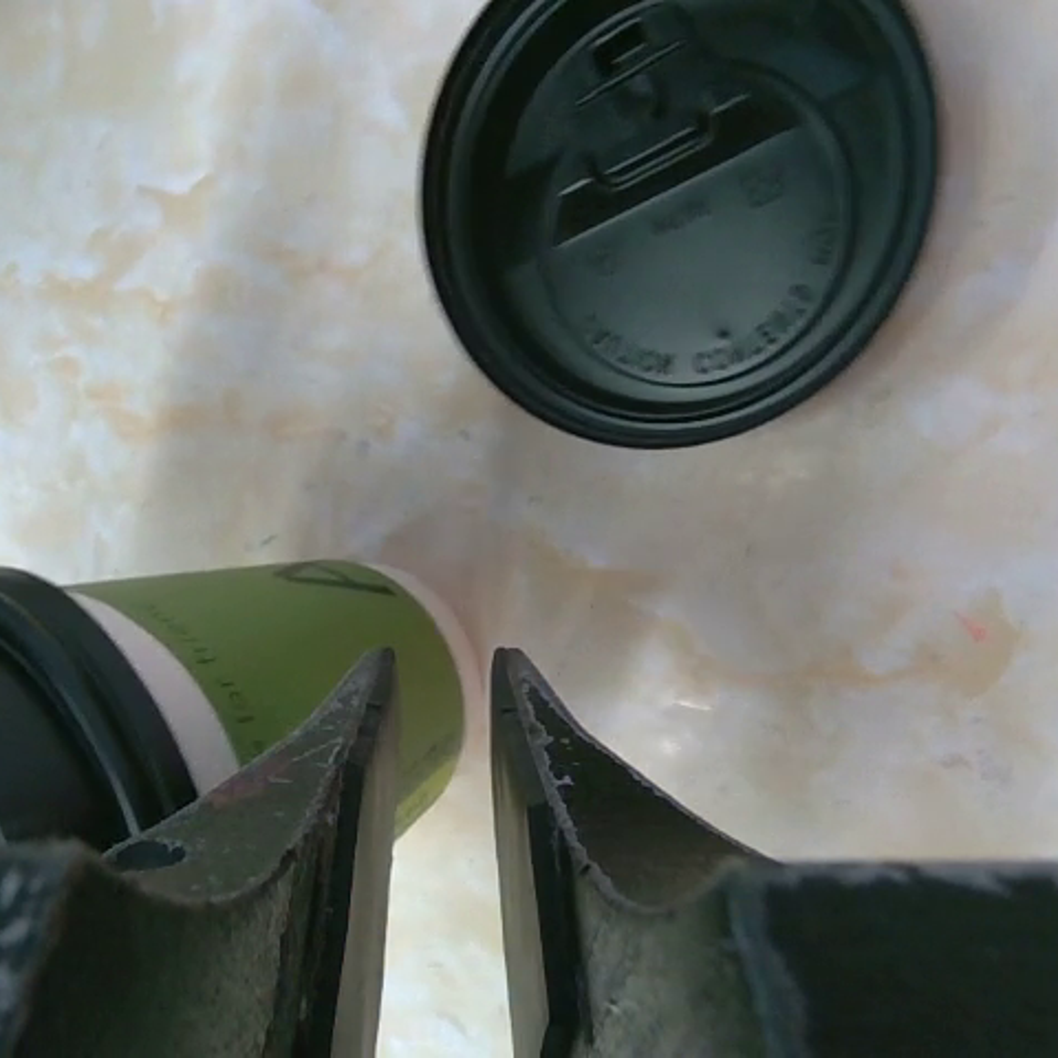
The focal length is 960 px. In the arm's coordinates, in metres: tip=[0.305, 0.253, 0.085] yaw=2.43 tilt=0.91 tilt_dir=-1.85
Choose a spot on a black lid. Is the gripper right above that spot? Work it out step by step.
Black lid: pixel (679, 153)
Spot straight below the gripper: (597, 610)
Error right in the picture ≈ 0.022 m
Error up in the picture ≈ 0.089 m
Picture right, in the arm's axes = (cos(yaw), sin(yaw)) = (cos(2.43), sin(2.43)) = (-0.757, 0.653)
Picture up, in the arm's axes = (-sin(yaw), cos(yaw)) = (-0.653, -0.757)
Move = error right × picture right + error up × picture up = 0.022 × (-0.757, 0.653) + 0.089 × (-0.653, -0.757) = (-0.075, -0.053) m
Goal = tip + move = (0.305, 0.253) + (-0.075, -0.053) = (0.230, 0.200) m
Distance to move = √((-0.075)² + (-0.053)²) = 0.092 m
Lined up (within 0.02 m)? 0.092 ≥ 0.02, so no
